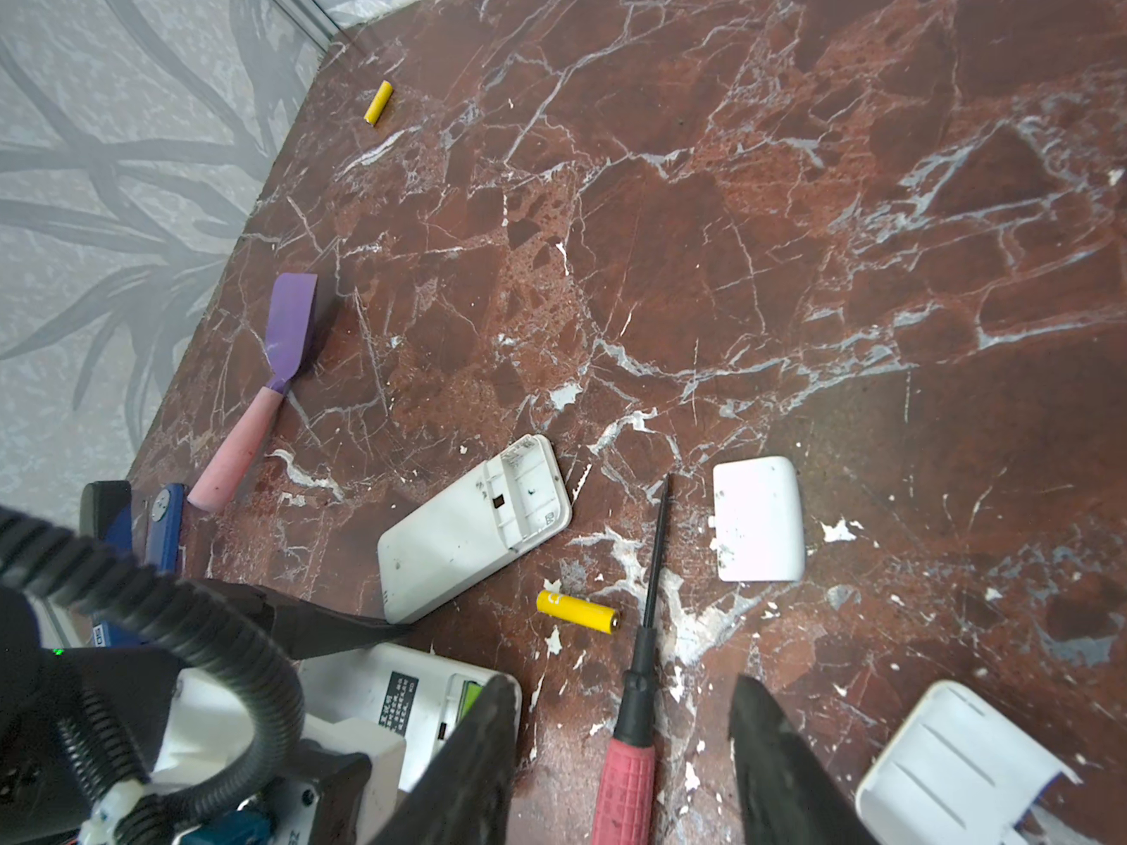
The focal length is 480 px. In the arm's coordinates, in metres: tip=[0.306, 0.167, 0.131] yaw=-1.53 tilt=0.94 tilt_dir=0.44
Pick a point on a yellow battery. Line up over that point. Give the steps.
Yellow battery: pixel (570, 608)
Where the gripper would land: (751, 658)
Error right in the image ≈ -0.082 m
Error up in the image ≈ 0.019 m
Image right, in the arm's axes = (cos(yaw), sin(yaw)) = (cos(-1.53), sin(-1.53)) = (0.041, -0.999)
Image up, in the arm's axes = (-sin(yaw), cos(yaw)) = (0.999, 0.041)
Move = error right * image right + error up * image up = -0.082 * (0.041, -0.999) + 0.019 * (0.999, 0.041) = (0.016, 0.083) m
Target = tip + move = (0.306, 0.167) + (0.016, 0.083) = (0.322, 0.250) m
Length of the move = sqrt(0.016^2 + 0.083^2) = 0.085 m
Lined up before moving (within 0.02 m)? 0.085 >= 0.02, so no
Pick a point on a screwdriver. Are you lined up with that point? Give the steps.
Screwdriver: pixel (631, 755)
Where the gripper would land: (751, 658)
Error right in the image ≈ -0.047 m
Error up in the image ≈ -0.033 m
Image right, in the arm's axes = (cos(yaw), sin(yaw)) = (cos(-1.53), sin(-1.53)) = (0.041, -0.999)
Image up, in the arm's axes = (-sin(yaw), cos(yaw)) = (0.999, 0.041)
Move = error right * image right + error up * image up = -0.047 * (0.041, -0.999) + (-0.033) * (0.999, 0.041) = (-0.035, 0.046) m
Target = tip + move = (0.306, 0.167) + (-0.035, 0.046) = (0.271, 0.213) m
Length of the move = sqrt((-0.035)^2 + 0.046^2) = 0.058 m
Lined up (within 0.02 m)? 0.058 >= 0.02, so no
